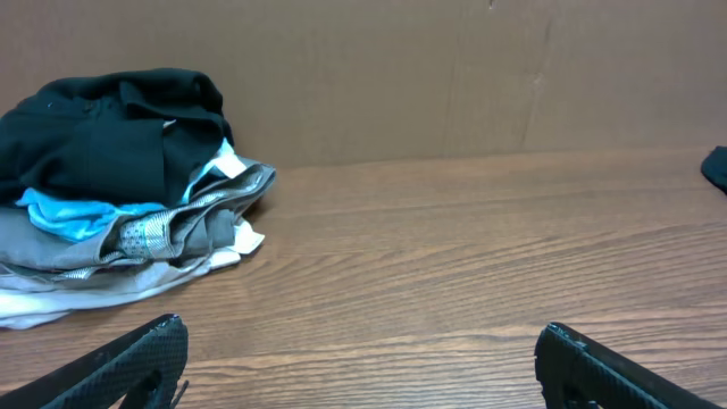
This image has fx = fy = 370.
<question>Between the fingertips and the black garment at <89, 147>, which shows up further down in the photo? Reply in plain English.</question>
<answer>The fingertips are further down in the photo.</answer>
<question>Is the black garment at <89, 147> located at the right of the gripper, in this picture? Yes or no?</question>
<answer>no</answer>
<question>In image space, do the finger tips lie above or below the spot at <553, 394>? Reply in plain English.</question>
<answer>The finger tips appear above the spot at <553, 394> in the photo.</answer>
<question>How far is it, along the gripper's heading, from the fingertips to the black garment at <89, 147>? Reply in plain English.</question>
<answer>22.4 cm in the pointing direction.</answer>
